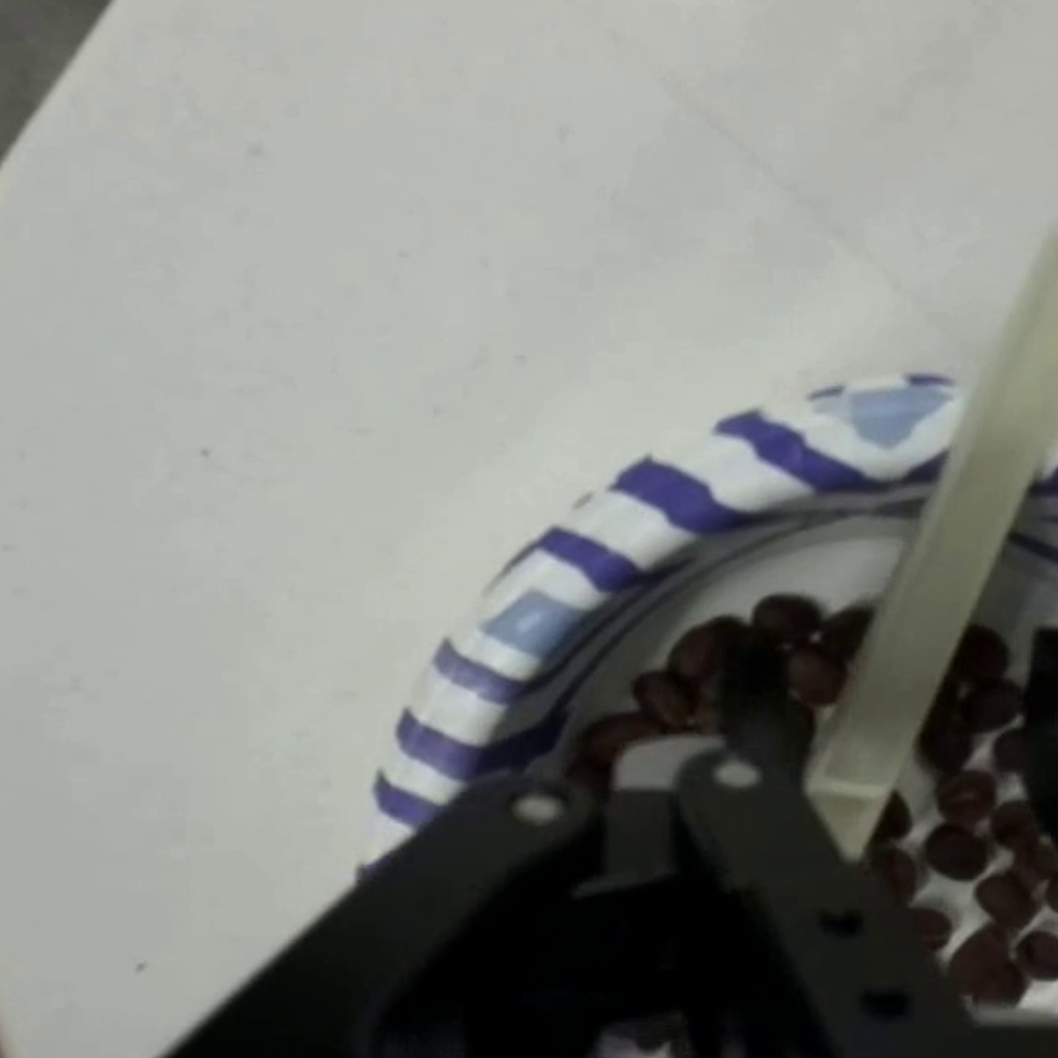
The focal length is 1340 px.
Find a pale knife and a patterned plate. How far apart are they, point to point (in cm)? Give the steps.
Pale knife: pixel (978, 481), depth ≈ 16.0 cm
Patterned plate: pixel (598, 547), depth ≈ 16.1 cm
Offset across the image ≈ 4.6 cm
Depth offset = 16.1 − 16.0 = 0.1 cm
Distance = √(offset across the image² + depth offset²) = √(4.6² + 0.1²) = 4.6 cm
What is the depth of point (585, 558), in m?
0.161
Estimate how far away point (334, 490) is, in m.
0.195
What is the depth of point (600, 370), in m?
0.194
